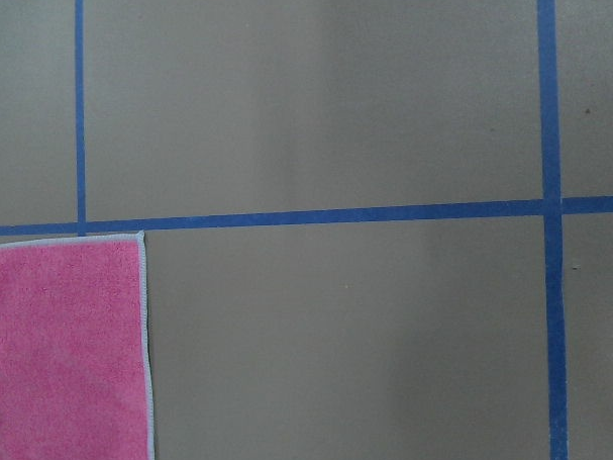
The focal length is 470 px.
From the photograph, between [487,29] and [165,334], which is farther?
[165,334]

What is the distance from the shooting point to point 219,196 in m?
0.385

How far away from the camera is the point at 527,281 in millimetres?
297

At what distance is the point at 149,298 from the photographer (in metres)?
0.409

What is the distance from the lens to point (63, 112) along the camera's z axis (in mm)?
454

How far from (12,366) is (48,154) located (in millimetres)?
216

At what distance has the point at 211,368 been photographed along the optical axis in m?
0.383

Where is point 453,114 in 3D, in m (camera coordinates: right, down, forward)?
(0.100, -0.078, 0.316)

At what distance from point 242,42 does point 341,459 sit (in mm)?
332

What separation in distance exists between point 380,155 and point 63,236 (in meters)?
0.316

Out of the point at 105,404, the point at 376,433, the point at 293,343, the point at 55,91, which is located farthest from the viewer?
the point at 55,91

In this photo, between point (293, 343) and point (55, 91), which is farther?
point (55, 91)

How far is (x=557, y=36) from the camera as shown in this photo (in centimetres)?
29.3

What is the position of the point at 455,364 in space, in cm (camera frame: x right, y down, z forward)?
(10.0, 9.0, 31.2)

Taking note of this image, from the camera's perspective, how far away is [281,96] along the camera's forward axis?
36.6cm

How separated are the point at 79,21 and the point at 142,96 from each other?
114 mm

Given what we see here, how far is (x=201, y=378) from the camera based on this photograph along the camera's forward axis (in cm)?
38.6

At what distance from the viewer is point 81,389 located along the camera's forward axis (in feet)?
1.412

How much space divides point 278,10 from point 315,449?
33.9cm

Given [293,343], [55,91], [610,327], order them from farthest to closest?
[55,91] → [293,343] → [610,327]

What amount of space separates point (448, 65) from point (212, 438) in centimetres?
33.8

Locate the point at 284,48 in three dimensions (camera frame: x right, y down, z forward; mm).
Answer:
(-17, -143, 366)

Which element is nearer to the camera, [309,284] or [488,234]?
[488,234]
